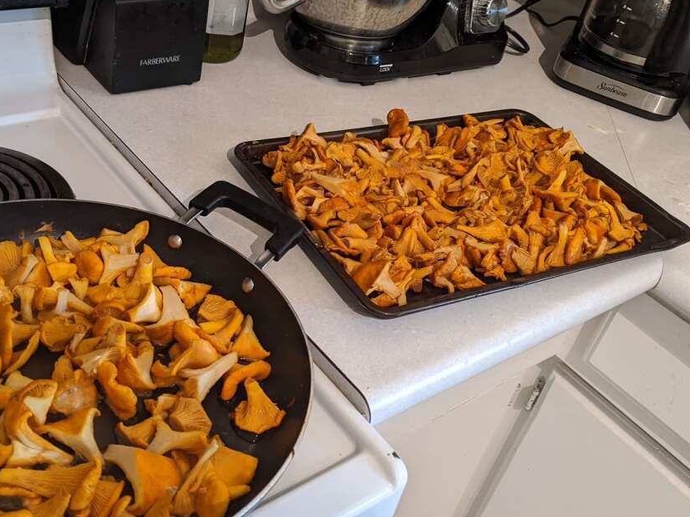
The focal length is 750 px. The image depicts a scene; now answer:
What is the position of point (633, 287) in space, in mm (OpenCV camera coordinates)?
(306, 31, 803)

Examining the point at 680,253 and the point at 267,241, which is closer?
the point at 267,241

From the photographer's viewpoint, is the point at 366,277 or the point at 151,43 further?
the point at 151,43

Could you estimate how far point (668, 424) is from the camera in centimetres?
87

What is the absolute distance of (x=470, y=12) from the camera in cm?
110

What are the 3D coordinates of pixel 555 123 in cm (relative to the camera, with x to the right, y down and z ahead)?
(29, -19, 106)

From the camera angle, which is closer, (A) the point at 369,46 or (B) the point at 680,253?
(B) the point at 680,253

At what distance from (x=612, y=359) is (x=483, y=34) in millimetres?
519

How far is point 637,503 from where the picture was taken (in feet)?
3.03

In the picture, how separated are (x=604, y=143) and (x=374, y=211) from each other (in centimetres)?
43

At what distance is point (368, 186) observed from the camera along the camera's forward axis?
31.5 inches

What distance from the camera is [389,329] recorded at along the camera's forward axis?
67cm

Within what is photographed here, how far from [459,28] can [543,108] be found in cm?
17

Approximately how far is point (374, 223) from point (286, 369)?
23 cm

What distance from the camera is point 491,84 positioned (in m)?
1.13

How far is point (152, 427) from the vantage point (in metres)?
0.50

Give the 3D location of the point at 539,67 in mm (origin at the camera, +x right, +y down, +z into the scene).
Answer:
(310, -305, 1211)

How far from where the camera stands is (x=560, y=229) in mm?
781

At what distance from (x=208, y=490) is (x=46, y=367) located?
18 centimetres

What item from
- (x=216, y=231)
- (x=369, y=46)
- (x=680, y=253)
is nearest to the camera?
(x=216, y=231)

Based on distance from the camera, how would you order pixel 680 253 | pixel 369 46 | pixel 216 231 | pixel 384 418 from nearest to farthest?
1. pixel 384 418
2. pixel 216 231
3. pixel 680 253
4. pixel 369 46

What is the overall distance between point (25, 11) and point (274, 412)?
0.55 m

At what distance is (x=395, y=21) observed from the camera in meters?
1.03
